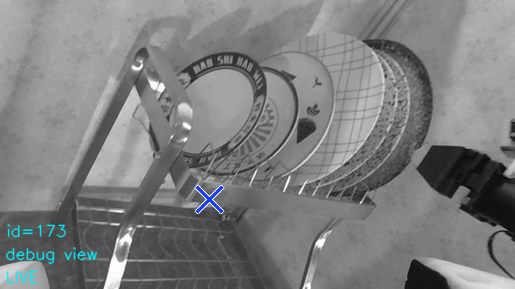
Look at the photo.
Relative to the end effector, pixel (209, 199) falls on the left.
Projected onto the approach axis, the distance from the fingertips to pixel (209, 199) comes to 25.6 centimeters.
